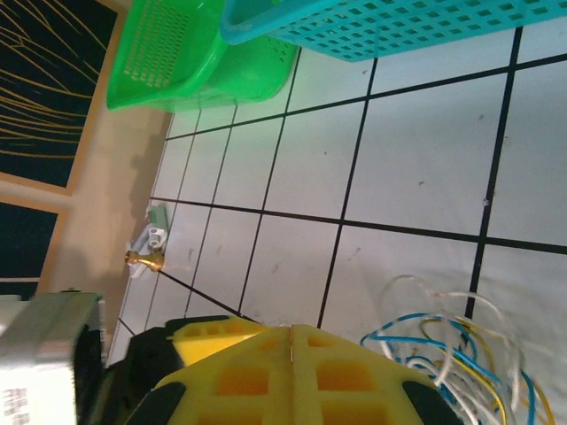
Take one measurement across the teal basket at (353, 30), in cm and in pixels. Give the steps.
Physical size ≈ 17.6 cm
Edge pixels: (221, 30), (499, 30)
Size in pixels = 499 − 221 = 278 px
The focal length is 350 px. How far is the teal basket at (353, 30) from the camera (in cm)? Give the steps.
Depth = focal length × physical size / size in pixels = 350 × 17.6 / 278 = 22.2 cm
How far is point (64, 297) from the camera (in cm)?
13.2
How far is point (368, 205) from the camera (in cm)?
25.0
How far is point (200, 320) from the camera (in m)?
0.22
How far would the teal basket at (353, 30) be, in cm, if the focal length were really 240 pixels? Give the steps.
Depth = focal length × physical size / size in pixels = 240 × 17.6 / 278 = 15.2 cm
